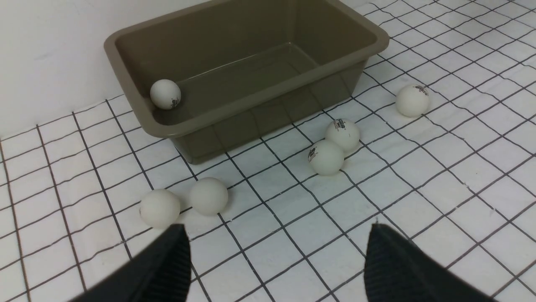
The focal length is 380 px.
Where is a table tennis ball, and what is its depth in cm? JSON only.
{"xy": [164, 93], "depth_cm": 49.4}
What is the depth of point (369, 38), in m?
0.449
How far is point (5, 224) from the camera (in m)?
0.409
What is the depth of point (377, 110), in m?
0.493
